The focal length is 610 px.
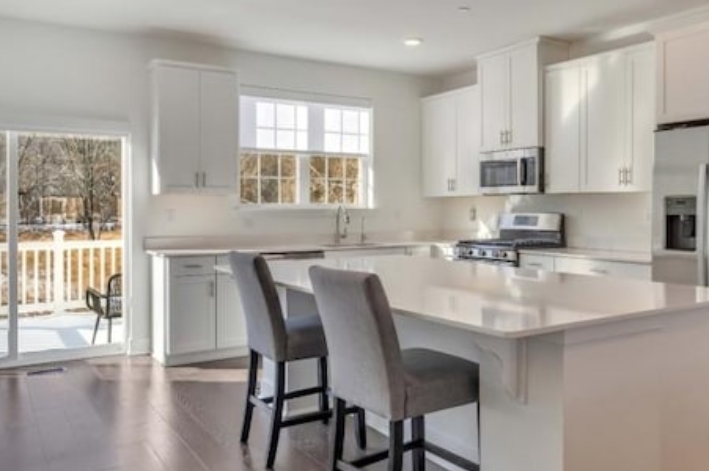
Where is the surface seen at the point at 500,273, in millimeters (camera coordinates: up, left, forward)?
(-191, -730, 3050)

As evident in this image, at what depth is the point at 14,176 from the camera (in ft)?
15.4

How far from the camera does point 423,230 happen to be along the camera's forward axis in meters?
6.61

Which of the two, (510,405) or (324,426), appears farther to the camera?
(324,426)

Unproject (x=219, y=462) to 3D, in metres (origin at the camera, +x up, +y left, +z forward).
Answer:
(-1.06, 0.63, 2.91)

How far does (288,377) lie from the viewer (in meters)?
3.48

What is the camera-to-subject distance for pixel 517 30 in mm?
4763

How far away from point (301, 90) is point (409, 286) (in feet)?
11.9

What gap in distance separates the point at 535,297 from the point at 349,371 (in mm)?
736

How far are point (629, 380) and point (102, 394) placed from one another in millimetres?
3207

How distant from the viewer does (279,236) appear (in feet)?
18.8

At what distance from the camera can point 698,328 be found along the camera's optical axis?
2235 mm

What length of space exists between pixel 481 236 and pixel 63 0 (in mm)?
4169

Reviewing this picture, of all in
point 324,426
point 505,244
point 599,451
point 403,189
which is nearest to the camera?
point 599,451

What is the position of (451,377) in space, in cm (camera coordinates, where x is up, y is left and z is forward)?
(-50, -34, 217)

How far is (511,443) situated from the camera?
205cm

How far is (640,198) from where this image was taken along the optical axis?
15.5ft

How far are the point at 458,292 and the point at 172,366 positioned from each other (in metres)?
3.02

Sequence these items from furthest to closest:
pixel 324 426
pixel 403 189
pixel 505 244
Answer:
pixel 403 189
pixel 505 244
pixel 324 426

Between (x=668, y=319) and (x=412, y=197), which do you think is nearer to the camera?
(x=668, y=319)

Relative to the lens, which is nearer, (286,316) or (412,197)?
(286,316)

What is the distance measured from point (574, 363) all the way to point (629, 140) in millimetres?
3062

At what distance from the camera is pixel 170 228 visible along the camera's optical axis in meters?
5.19
